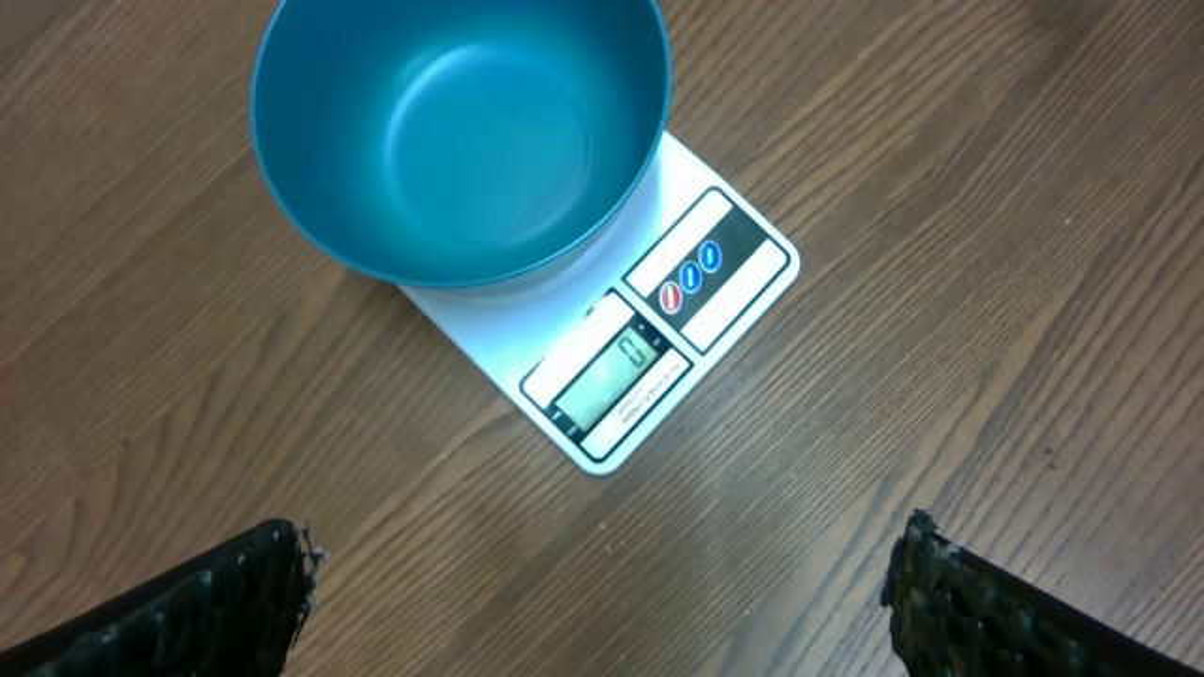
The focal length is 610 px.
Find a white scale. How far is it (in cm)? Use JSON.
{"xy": [595, 335], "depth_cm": 29.8}
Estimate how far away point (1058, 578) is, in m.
0.285
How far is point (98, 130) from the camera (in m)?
0.359
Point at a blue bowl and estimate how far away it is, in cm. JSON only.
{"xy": [458, 115], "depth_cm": 30.0}
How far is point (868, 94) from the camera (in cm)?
33.3
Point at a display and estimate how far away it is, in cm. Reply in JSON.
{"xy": [629, 356], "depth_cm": 29.8}
